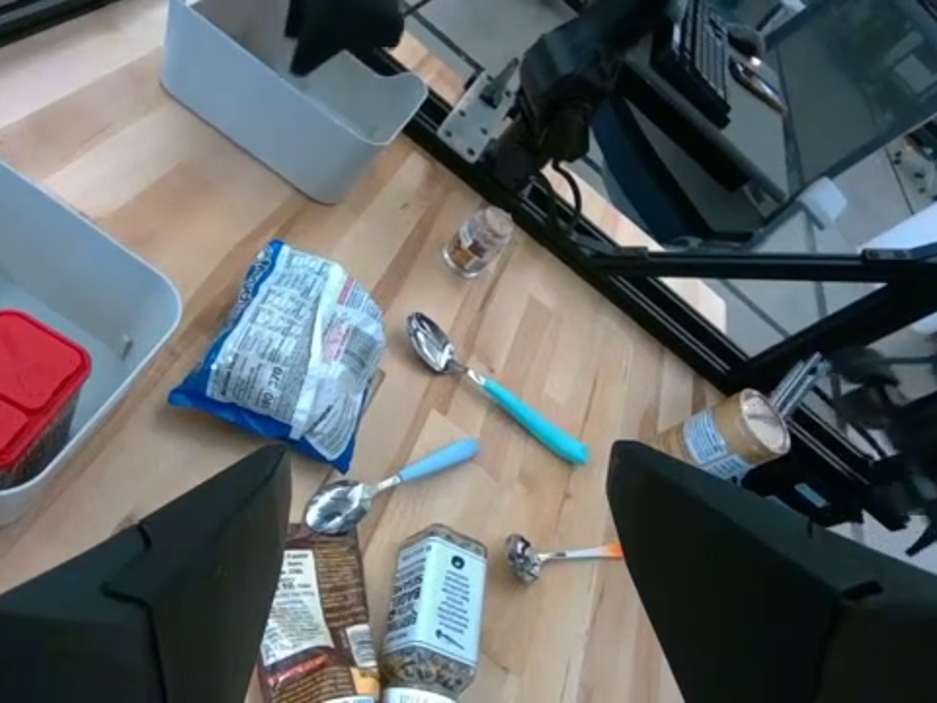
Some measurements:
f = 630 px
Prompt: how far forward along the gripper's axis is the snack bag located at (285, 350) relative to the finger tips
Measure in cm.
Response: 26.1 cm

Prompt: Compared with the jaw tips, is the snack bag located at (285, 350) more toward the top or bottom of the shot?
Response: Top

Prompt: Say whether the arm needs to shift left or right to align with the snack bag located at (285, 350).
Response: Left

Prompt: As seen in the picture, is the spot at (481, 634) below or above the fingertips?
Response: Below

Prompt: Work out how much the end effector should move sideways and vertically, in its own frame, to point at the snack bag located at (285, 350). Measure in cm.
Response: Left: 7.6 cm, then down: 7.0 cm

